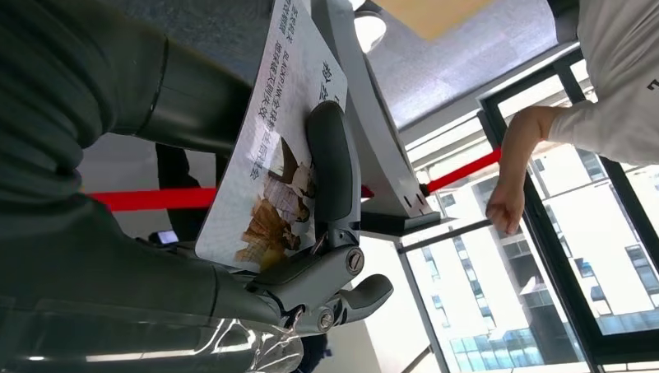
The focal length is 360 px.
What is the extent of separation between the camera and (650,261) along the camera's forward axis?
2566 millimetres

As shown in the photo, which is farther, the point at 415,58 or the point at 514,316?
the point at 514,316

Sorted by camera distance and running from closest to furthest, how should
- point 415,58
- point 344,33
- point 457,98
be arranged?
1. point 344,33
2. point 415,58
3. point 457,98

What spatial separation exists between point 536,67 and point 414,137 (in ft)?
3.51

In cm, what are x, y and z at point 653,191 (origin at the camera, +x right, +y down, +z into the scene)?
(237.9, 3.7, 259.1)

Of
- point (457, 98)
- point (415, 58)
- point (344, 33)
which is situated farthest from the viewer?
point (457, 98)

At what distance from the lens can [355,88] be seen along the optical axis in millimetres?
1264

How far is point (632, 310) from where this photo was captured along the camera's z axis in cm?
259.7

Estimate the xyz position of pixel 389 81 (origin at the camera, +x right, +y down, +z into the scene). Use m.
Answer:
(0.391, -0.684, 2.325)

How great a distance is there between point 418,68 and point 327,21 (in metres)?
1.18

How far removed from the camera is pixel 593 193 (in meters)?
2.80

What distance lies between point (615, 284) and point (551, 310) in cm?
52.9

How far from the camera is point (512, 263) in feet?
10.43

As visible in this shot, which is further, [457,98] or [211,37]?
[457,98]

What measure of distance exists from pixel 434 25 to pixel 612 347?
319.7cm

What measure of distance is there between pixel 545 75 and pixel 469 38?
3.658 feet

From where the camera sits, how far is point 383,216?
115.0 cm

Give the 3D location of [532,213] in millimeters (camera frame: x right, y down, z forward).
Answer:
(1722, 231, 2989)

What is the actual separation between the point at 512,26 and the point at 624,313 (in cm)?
225.9

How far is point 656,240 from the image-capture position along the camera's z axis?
2544 mm

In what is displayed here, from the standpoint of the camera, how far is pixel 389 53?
79.73 inches

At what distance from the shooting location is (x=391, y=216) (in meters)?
1.13

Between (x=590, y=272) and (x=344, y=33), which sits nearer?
(x=344, y=33)
